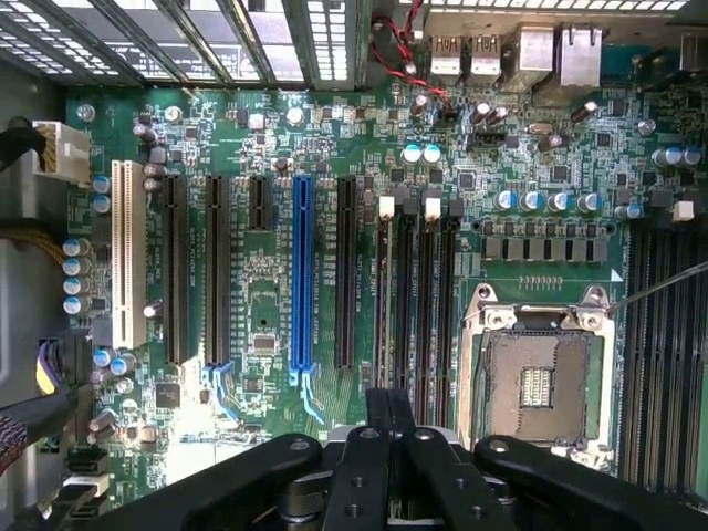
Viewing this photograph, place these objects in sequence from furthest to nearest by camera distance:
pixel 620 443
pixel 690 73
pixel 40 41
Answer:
pixel 620 443 > pixel 690 73 > pixel 40 41

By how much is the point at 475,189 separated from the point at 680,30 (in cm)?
10.5

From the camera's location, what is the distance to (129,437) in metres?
0.214

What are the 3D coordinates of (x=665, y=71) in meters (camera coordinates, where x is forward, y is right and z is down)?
(0.199, 0.144, -0.092)

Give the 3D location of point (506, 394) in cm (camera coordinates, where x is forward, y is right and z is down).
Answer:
(21.3, 7.5, 6.1)

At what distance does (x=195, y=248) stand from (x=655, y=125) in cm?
23.1

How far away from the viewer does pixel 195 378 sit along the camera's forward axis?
214mm

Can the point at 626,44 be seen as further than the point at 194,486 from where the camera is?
Yes

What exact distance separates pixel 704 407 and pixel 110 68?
1.053 feet

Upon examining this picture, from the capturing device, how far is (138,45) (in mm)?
166

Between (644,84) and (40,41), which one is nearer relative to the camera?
(40,41)

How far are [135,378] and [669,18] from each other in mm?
285

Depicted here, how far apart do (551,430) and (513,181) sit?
0.407ft

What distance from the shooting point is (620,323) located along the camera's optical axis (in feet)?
0.701

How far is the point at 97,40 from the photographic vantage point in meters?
0.161

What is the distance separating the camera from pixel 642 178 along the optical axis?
0.688ft

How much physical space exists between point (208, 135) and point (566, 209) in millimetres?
177

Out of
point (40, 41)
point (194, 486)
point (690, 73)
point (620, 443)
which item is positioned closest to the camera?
point (194, 486)

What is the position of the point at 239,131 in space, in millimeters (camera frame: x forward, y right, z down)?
(208, -54, -67)

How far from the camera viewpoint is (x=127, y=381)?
0.212m

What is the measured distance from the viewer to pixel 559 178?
8.23 inches

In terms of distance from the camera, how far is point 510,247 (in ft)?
0.677
